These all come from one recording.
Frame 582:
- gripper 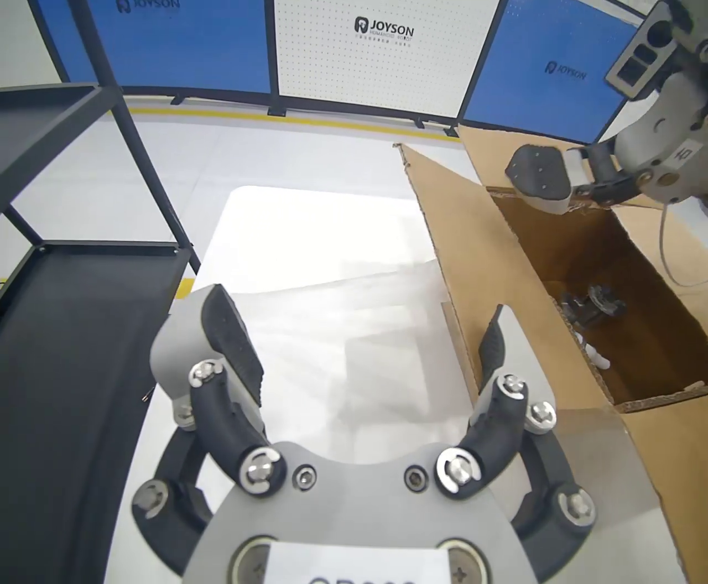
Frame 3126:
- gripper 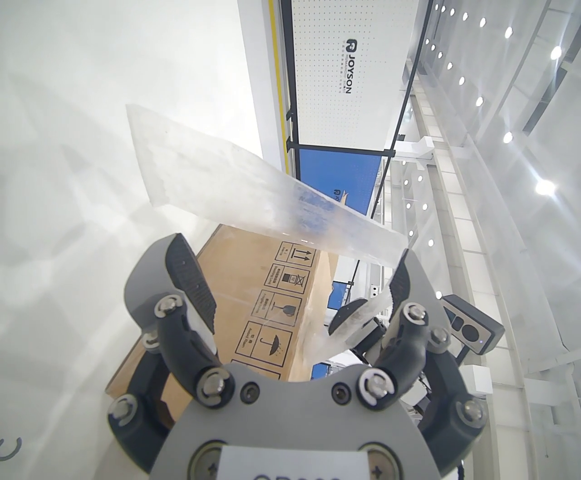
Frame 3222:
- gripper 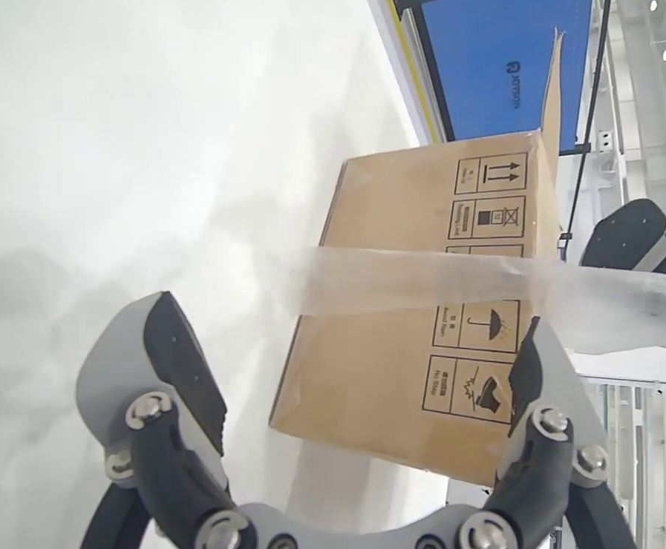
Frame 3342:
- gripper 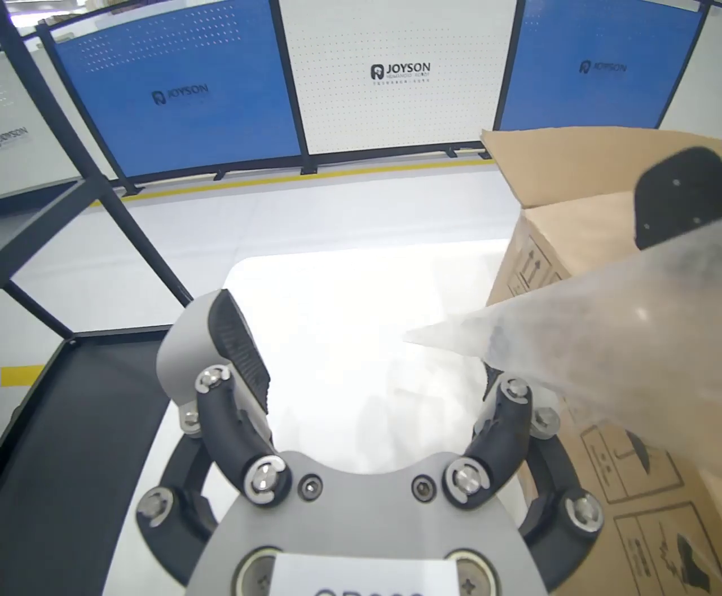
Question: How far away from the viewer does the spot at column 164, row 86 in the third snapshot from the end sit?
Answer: The distance between the camera and the spot at column 164, row 86 in the third snapshot from the end comes out to 20.0 centimetres.

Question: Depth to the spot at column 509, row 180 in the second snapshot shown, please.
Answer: The spot at column 509, row 180 in the second snapshot shown is at a depth of 439.2 centimetres.

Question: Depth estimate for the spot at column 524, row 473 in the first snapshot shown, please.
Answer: From the lens, the spot at column 524, row 473 in the first snapshot shown is about 26.7 centimetres away.

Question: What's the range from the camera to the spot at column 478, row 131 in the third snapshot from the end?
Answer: From the lens, the spot at column 478, row 131 in the third snapshot from the end is about 513.0 centimetres away.

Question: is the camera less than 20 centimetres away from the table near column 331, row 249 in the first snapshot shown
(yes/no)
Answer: no

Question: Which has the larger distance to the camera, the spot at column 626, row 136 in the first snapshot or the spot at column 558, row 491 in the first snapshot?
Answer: Of the spot at column 626, row 136 in the first snapshot and the spot at column 558, row 491 in the first snapshot, the more remote from the camera is the spot at column 626, row 136 in the first snapshot.

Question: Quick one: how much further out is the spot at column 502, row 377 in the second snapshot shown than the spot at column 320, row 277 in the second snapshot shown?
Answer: Relative to the camera, the spot at column 502, row 377 in the second snapshot shown is deeper than the spot at column 320, row 277 in the second snapshot shown by 373.4 centimetres.

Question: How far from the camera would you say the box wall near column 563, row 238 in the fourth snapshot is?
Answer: The picture puts the box wall near column 563, row 238 in the fourth snapshot at a depth of 15.8 centimetres.

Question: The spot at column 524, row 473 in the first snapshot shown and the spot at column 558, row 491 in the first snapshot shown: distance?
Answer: The spot at column 524, row 473 in the first snapshot shown and the spot at column 558, row 491 in the first snapshot shown are 27.7 centimetres apart.

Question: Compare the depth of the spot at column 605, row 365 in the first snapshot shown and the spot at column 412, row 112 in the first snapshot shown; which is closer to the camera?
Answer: Looking at the spot at column 605, row 365 in the first snapshot shown and the spot at column 412, row 112 in the first snapshot shown, what sits nearer the lens is the spot at column 605, row 365 in the first snapshot shown.

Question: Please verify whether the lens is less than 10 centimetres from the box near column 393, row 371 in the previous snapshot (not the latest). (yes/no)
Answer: no

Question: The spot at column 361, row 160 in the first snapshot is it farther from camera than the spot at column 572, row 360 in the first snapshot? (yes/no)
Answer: yes

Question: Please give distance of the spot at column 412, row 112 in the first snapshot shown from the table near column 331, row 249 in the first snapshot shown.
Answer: distance from the spot at column 412, row 112 in the first snapshot shown to the table near column 331, row 249 in the first snapshot shown is roughly 223.8 centimetres

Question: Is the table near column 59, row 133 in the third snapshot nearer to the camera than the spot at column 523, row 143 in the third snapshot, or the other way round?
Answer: Looking at the spot at column 523, row 143 in the third snapshot and the table near column 59, row 133 in the third snapshot, what sits nearer the lens is the table near column 59, row 133 in the third snapshot.

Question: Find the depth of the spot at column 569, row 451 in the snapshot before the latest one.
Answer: The z-distance from the camera to the spot at column 569, row 451 in the snapshot before the latest one is 7.2 centimetres.

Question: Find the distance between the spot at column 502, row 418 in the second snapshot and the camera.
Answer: The depth of the spot at column 502, row 418 in the second snapshot is 362.0 centimetres.

